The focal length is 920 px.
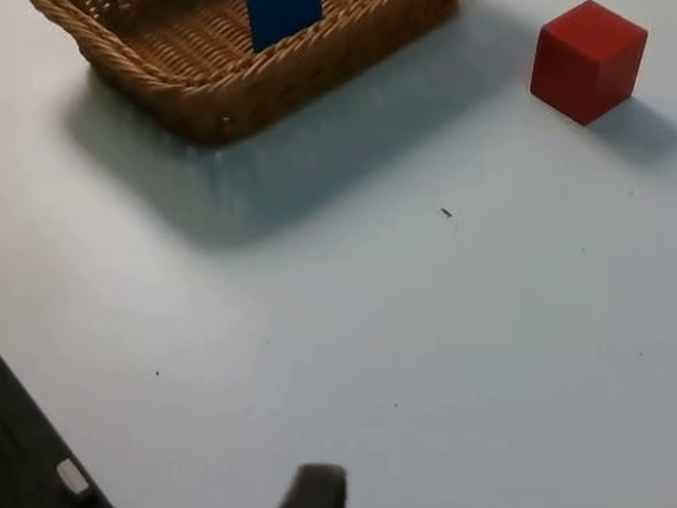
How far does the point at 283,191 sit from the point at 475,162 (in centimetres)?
12.3

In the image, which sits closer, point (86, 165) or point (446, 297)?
point (446, 297)

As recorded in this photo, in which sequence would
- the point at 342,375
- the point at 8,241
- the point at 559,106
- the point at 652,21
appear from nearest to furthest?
1. the point at 342,375
2. the point at 8,241
3. the point at 559,106
4. the point at 652,21

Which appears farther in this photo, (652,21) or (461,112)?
(652,21)

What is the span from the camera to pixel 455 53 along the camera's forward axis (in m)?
0.661

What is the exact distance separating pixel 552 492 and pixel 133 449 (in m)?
0.198

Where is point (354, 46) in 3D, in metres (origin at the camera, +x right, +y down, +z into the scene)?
(0.011, -0.137, 0.612)

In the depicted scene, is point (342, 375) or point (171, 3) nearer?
point (342, 375)

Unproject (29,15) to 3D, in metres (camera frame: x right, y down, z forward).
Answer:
(-0.228, -0.176, 0.700)

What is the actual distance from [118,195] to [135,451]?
183mm

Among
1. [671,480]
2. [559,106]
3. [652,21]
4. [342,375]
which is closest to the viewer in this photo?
[671,480]

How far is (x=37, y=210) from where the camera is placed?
558mm

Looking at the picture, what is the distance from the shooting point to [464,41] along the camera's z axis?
2.203 ft

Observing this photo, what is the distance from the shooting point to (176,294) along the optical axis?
0.509 m

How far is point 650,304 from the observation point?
1.632 ft

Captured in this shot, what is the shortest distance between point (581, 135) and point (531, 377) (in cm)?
20.1

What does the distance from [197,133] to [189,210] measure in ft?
0.191

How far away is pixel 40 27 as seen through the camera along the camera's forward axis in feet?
2.260

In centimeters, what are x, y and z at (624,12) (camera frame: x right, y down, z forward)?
(21.4, -18.0, 69.3)

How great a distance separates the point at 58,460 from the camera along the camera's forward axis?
4.588 feet

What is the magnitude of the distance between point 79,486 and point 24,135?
863 mm

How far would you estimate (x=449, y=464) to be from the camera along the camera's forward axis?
1.415ft

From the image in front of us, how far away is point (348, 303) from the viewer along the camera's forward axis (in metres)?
0.503
